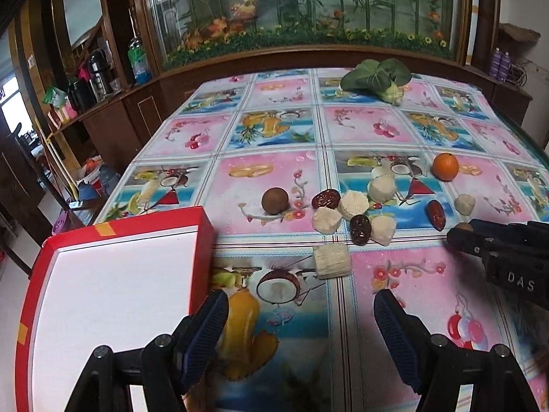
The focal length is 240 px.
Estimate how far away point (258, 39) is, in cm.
95.5
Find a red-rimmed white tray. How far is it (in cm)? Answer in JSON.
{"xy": [119, 283], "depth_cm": 16.6}
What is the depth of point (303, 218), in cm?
22.3
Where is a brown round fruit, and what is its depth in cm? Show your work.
Position in the image: (274, 201)
Edge pixels: (262, 207), (287, 193)
Size in the image = √((287 − 262)² + (207 − 193)²) = 29 px
Real size ≈ 2.6 cm
Distance = focal length × real size / size in the image = 240 × 2.6 / 29 = 21.5 cm
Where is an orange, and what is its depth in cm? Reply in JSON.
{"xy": [444, 164], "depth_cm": 23.0}
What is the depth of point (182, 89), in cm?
106.7
